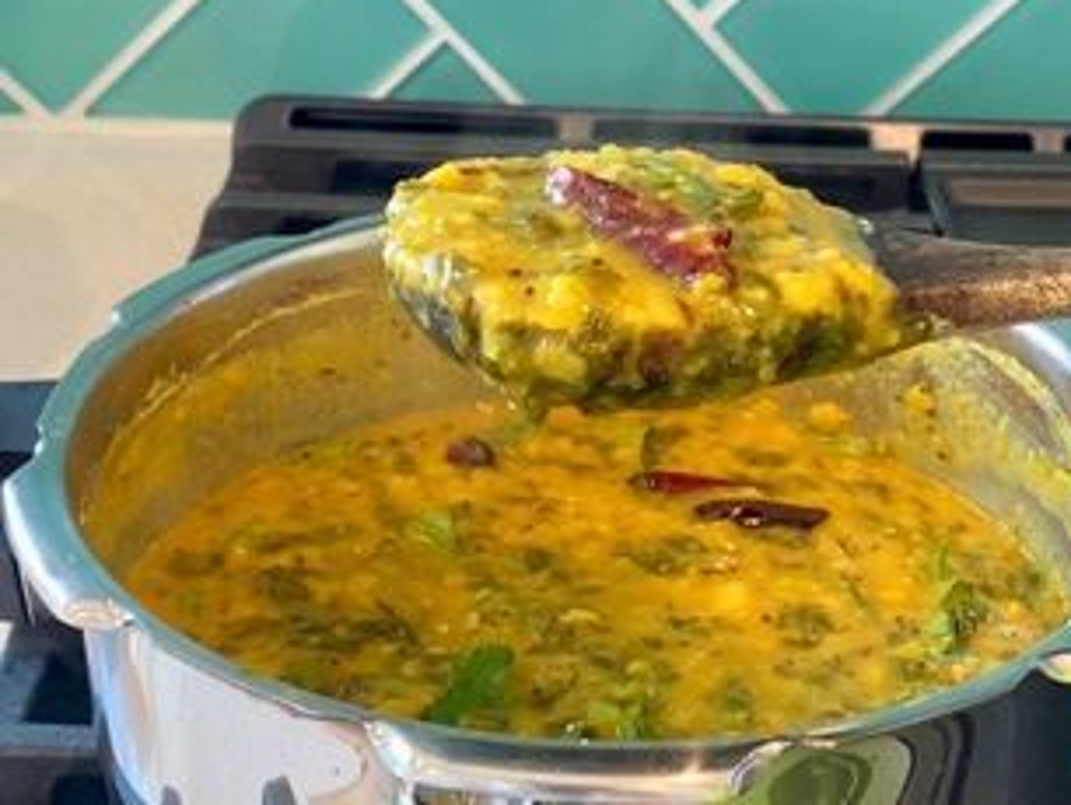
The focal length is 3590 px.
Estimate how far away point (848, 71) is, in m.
0.88
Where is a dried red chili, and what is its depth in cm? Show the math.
Position in the image: (642, 225)
Endpoints: (547, 176), (729, 267)
Size in the image = √((729 − 547)² + (267 − 176)²) = 203 px
Physical size ≈ 3.8 cm
Depth = focal length × physical size ÷ size in the image = 3590 × 3.8 ÷ 203 = 67.2 cm
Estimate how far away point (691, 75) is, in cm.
88.1
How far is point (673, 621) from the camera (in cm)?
69.3
